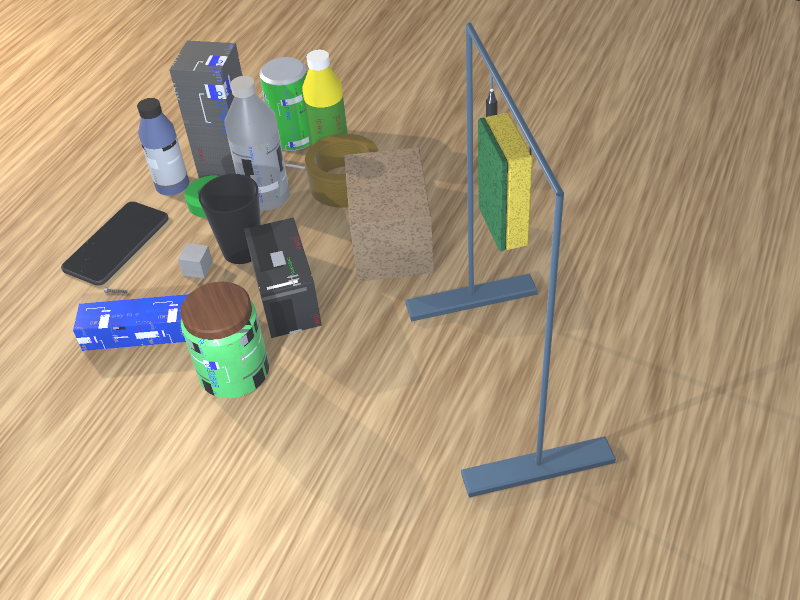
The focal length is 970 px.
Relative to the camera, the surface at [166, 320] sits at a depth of 115 centimeters.
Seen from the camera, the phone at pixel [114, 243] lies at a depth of 129 centimeters.
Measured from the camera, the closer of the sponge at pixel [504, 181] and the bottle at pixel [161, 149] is the sponge.
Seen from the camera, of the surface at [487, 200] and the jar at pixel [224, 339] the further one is the jar at pixel [224, 339].
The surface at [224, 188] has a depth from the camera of 124 centimeters.
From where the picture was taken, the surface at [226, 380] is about 108 centimeters away.
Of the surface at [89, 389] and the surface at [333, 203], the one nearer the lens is the surface at [89, 389].
